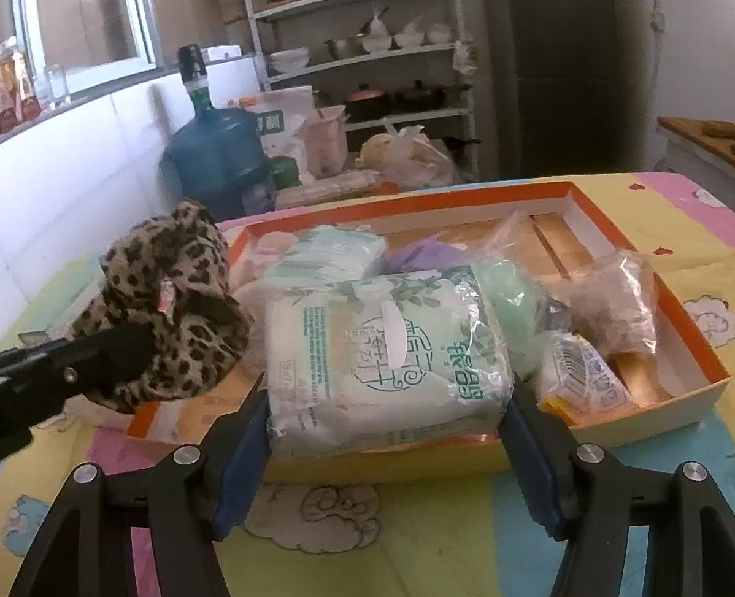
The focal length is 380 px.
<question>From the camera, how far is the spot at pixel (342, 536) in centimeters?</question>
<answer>About 13.9 cm.</answer>
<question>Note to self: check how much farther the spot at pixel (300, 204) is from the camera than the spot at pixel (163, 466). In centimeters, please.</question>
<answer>About 87.2 cm.</answer>
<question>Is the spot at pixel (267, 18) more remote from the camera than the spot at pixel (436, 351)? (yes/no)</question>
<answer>Yes.</answer>
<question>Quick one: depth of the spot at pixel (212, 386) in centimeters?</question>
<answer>About 12.6 cm.</answer>
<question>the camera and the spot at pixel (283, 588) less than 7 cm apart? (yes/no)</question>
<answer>No.</answer>
